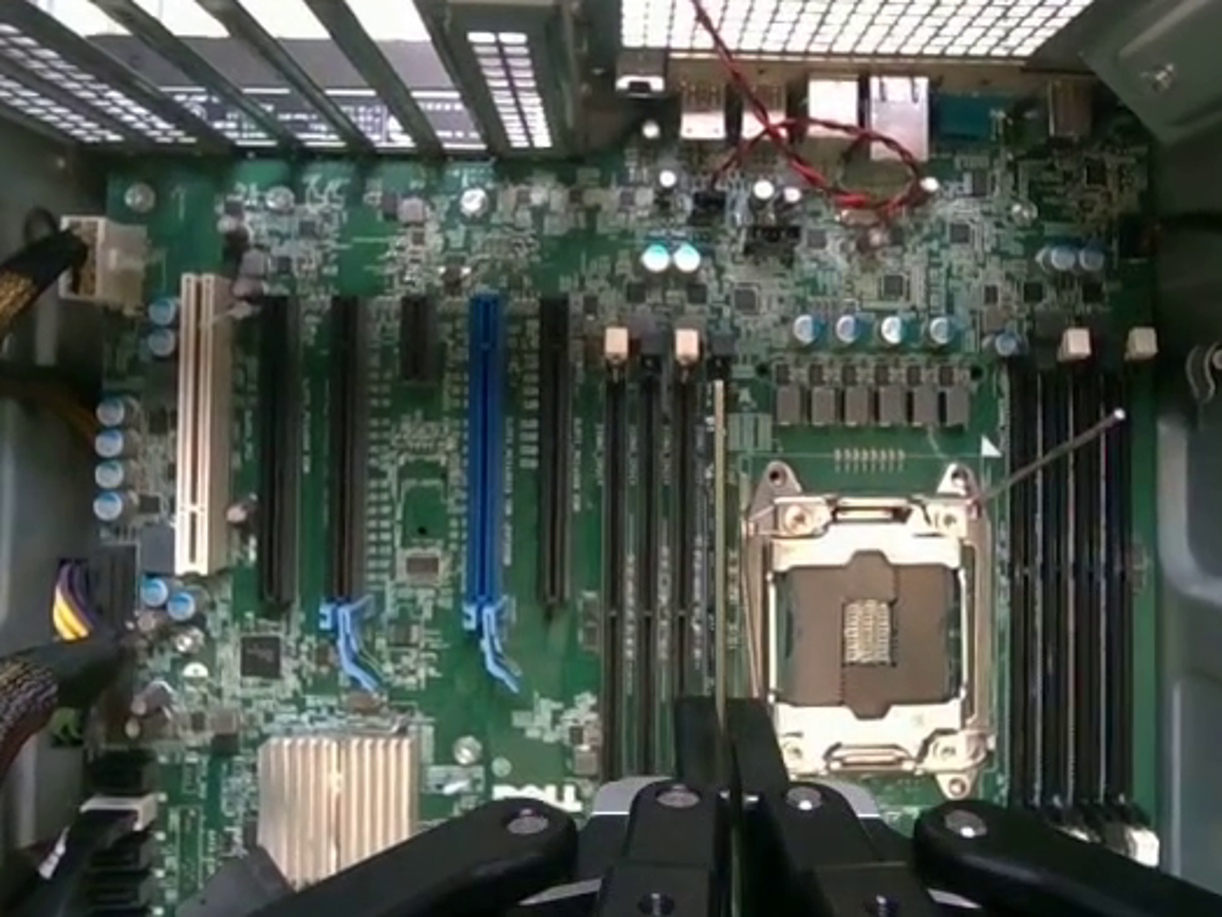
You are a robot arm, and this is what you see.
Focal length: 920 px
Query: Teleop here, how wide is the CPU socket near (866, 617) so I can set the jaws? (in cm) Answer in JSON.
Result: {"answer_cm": 7.5}
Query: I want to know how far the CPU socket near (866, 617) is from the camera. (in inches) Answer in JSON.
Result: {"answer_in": 11.0}
